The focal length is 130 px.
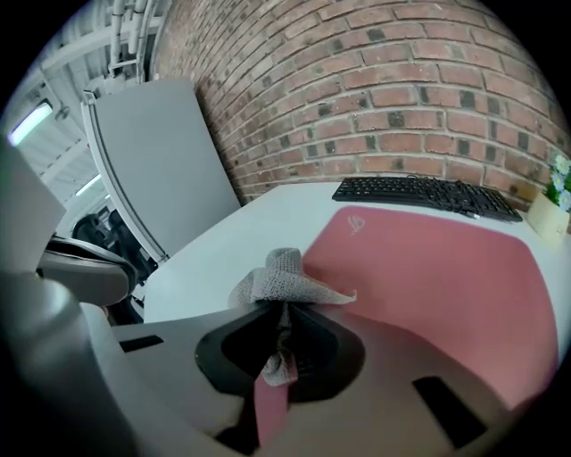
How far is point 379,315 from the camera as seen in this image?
0.320 feet

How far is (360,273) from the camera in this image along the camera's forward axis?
0.459 feet

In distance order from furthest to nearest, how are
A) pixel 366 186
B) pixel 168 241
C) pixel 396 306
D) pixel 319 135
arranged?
pixel 168 241
pixel 319 135
pixel 366 186
pixel 396 306

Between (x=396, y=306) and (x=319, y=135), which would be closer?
(x=396, y=306)

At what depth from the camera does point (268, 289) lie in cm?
10.0

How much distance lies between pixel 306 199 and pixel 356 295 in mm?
283

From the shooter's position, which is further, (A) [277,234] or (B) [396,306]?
(A) [277,234]

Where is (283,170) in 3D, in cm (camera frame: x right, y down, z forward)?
(-1.1, -25.8, 52.8)

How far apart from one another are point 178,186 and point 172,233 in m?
0.216

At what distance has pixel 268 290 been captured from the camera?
0.100 m

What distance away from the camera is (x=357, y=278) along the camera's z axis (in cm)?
13.7

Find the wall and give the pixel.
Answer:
[419,99]

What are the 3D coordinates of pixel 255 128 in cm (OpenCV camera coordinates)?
(-12.6, -43.1, 46.8)

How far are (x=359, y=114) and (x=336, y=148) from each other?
0.386ft

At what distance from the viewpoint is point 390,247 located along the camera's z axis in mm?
152

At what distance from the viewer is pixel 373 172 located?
13.01 inches

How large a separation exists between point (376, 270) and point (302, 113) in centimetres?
46.8

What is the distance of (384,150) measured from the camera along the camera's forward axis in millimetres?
277
